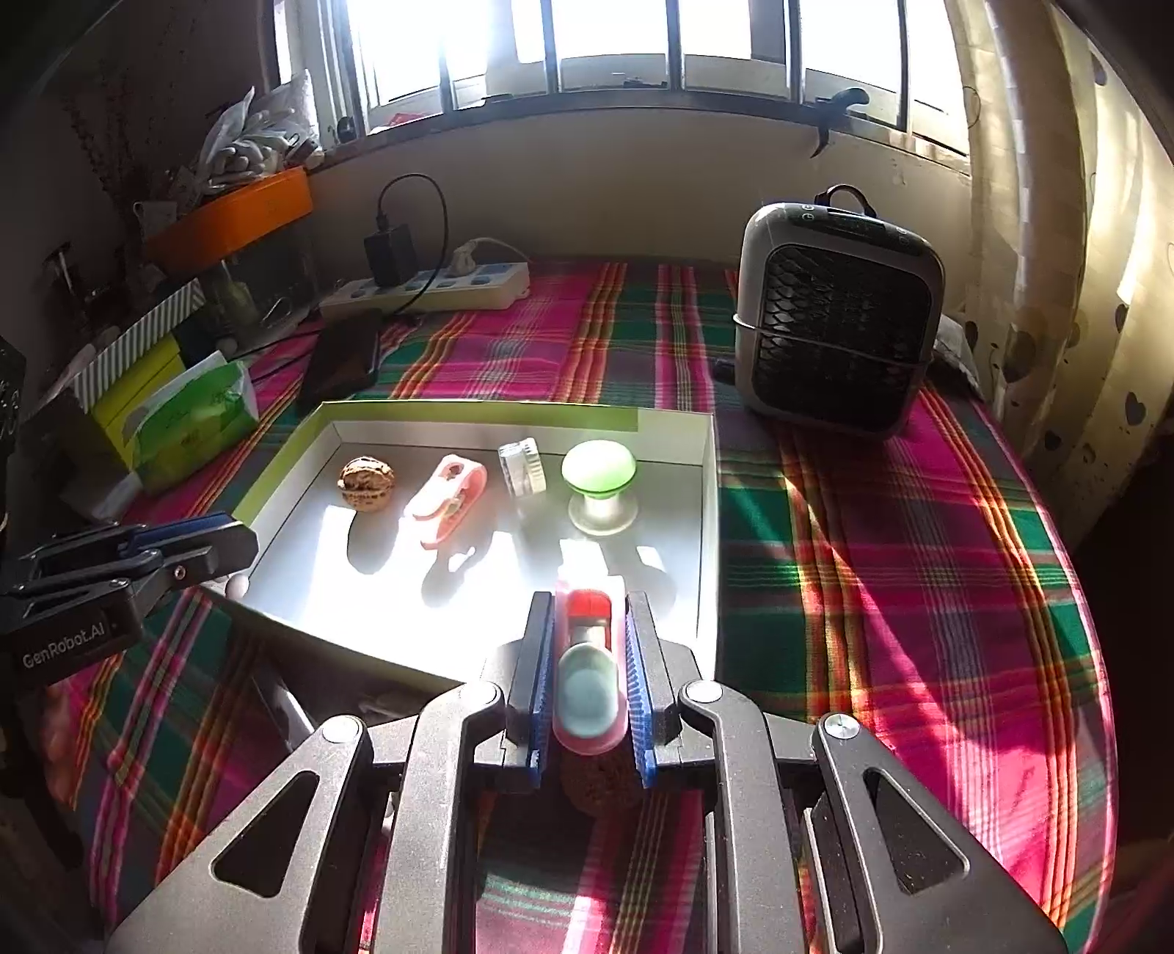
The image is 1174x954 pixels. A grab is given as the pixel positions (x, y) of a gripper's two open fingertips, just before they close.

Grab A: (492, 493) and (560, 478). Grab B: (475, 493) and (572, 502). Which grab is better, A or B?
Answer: A

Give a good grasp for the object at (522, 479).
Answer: [[493, 492], [558, 477]]

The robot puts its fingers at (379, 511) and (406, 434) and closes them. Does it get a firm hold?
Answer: No

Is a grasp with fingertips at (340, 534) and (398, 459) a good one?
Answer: Yes

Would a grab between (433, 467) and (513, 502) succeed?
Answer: No

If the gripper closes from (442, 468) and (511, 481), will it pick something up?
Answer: No

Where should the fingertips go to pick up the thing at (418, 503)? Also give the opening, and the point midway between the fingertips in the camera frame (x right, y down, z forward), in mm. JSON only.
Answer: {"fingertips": [[397, 514], [484, 535]], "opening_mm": 54, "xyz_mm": [-73, 16, 218]}

